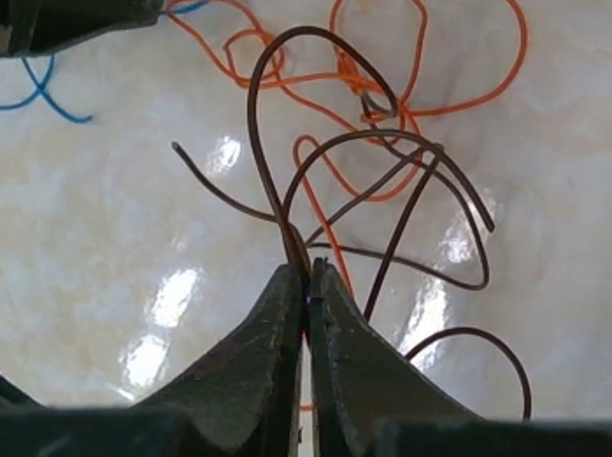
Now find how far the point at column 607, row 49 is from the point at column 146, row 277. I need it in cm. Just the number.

19.3

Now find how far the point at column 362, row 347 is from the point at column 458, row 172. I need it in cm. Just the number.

15.3

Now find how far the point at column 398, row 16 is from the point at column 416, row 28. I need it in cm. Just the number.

0.9

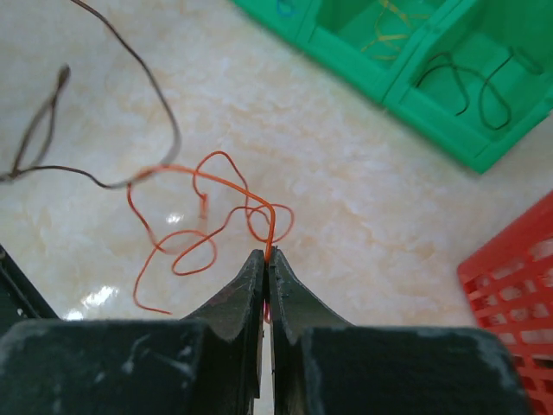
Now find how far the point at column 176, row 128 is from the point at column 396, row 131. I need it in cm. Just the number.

24.1

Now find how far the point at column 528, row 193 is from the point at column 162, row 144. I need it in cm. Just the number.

38.3

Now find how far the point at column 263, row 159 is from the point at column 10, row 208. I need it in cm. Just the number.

26.9

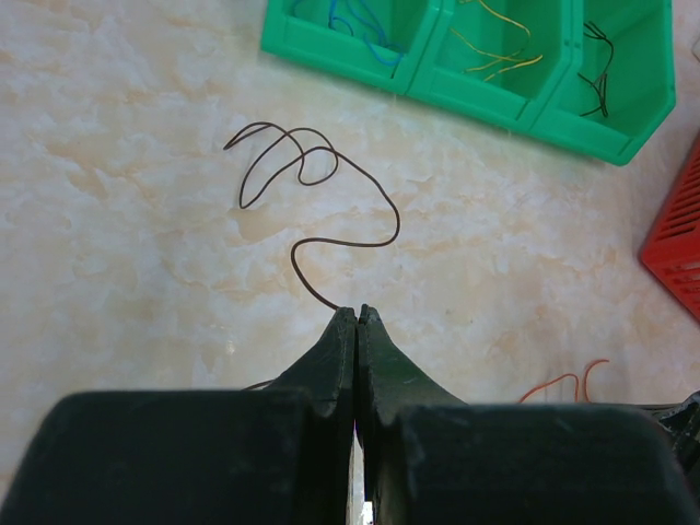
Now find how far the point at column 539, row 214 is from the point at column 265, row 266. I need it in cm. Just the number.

26.4

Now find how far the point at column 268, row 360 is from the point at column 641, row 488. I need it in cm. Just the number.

28.7

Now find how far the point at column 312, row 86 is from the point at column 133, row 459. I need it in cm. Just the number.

36.1

